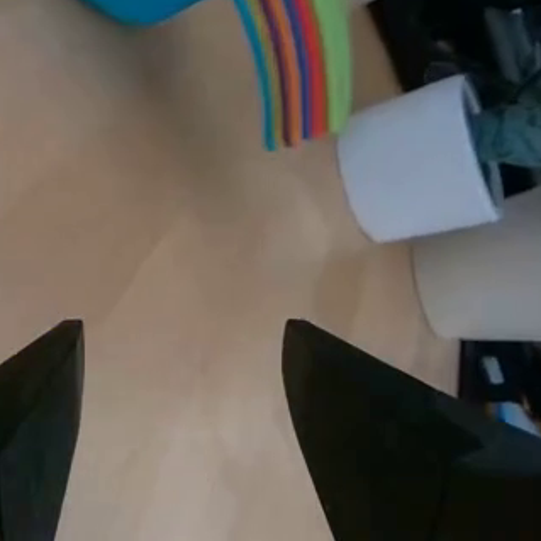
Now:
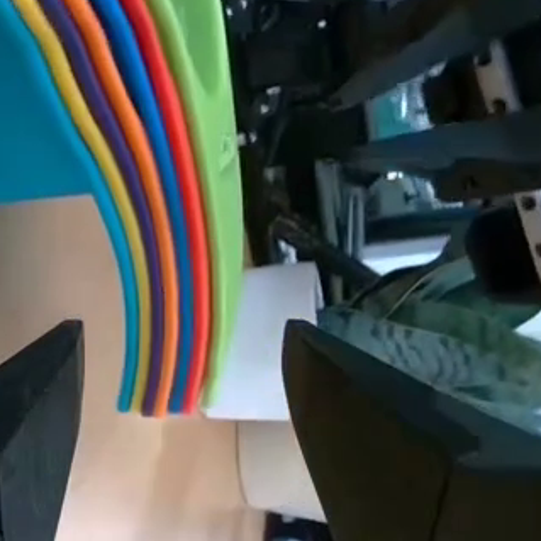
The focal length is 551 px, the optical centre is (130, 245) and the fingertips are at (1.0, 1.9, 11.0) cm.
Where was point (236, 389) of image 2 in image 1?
[396, 214]
